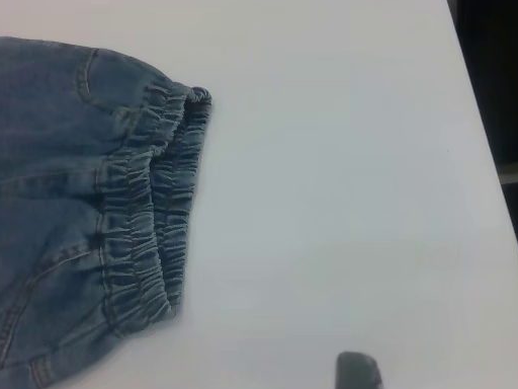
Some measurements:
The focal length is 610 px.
Q: Find the true width of the waistband at (x=148, y=220).
A: The waistband at (x=148, y=220): about 6.6 cm.
Q: what depth is the waistband at (x=148, y=220) at
A: About 46.4 cm.
